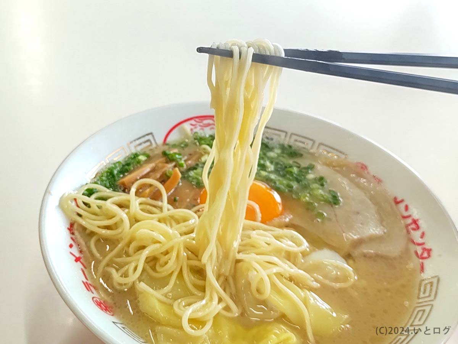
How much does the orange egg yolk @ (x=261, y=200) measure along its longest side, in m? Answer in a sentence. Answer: The longest measurement of the orange egg yolk @ (x=261, y=200) is around 0.041 m.
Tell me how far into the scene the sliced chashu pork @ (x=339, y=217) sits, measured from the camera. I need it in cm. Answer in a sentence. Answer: The z-distance from the camera to the sliced chashu pork @ (x=339, y=217) is 27.8 cm.
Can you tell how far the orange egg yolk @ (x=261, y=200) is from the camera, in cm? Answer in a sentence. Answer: The orange egg yolk @ (x=261, y=200) lies at roughly 28.1 cm from the camera.
